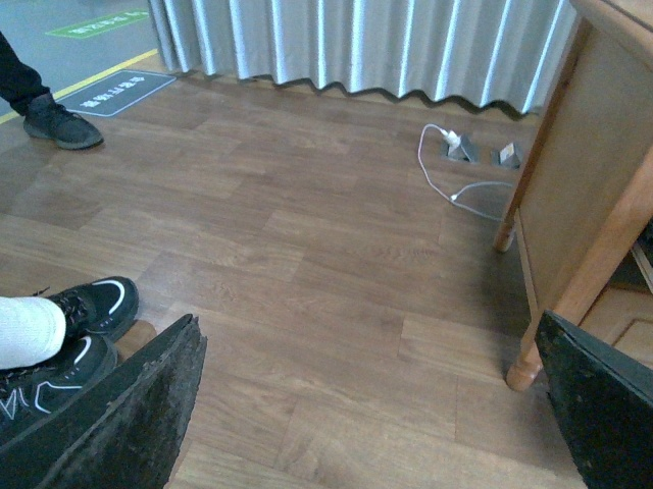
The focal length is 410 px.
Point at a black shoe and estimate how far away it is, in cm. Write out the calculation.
Pixel: (103, 306)
Opposite edges: (66, 321), (138, 302)
Size in the image = √((138 − 66)² + (321 − 302)²) = 74 px
Actual size ≈ 12.2 cm
Depth = focal length × actual size / size in the image = 410 × 12.2 / 74 = 67.6 cm
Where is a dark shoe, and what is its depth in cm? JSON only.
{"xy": [48, 121], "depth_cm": 128.6}
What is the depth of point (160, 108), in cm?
154.5
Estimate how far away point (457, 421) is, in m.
0.624
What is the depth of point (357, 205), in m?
1.078
